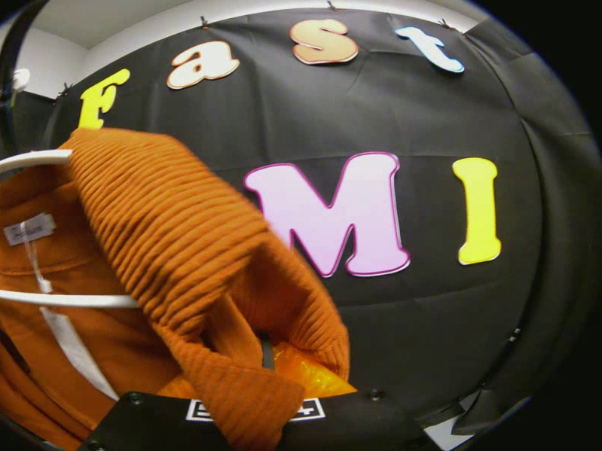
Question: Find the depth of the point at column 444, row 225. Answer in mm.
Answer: around 485 millimeters

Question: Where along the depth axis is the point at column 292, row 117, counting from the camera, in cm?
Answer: around 50.7 centimeters

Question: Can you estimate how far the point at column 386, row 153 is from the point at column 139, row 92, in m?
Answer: around 0.746 meters

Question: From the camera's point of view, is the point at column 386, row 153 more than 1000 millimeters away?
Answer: no

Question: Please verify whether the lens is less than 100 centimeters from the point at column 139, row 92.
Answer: yes

